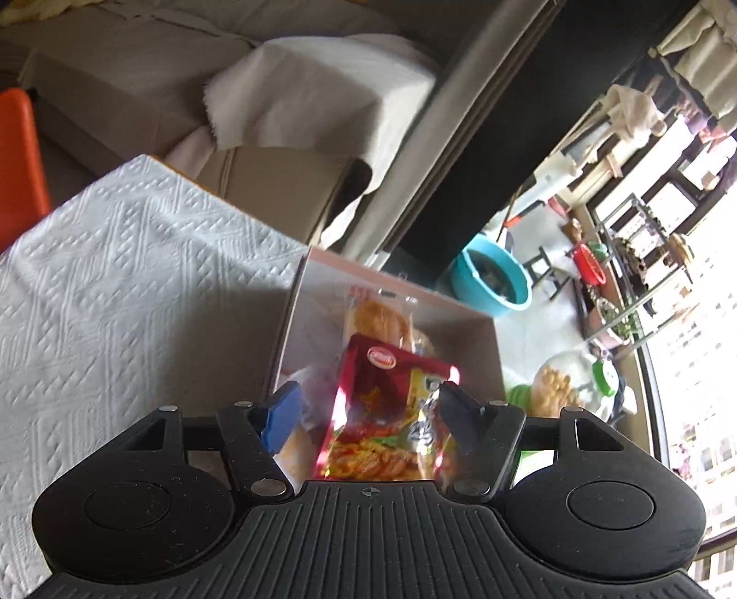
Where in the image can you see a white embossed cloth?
(138, 277)

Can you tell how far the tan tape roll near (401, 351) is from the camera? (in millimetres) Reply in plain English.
I don't see any tan tape roll in this image.

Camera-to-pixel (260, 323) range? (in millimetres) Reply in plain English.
Around 295 millimeters.

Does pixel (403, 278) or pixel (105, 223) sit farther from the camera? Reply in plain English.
Pixel (403, 278) is further away.

